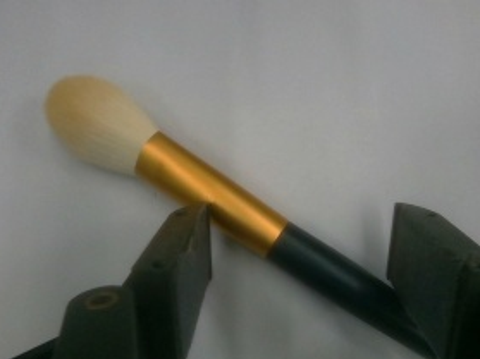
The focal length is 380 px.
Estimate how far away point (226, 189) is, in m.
0.107
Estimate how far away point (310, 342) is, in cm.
10.7
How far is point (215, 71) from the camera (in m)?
0.126
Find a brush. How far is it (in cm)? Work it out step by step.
Pixel: (107, 133)
Opposite edges: (52, 89), (392, 338)
Size in the image = √((392 - 52)² + (338 - 89)²) = 421 px
True size ≈ 12.2 cm
Depth = focal length × true size / size in the image = 380 × 12.2 / 421 = 11.0 cm
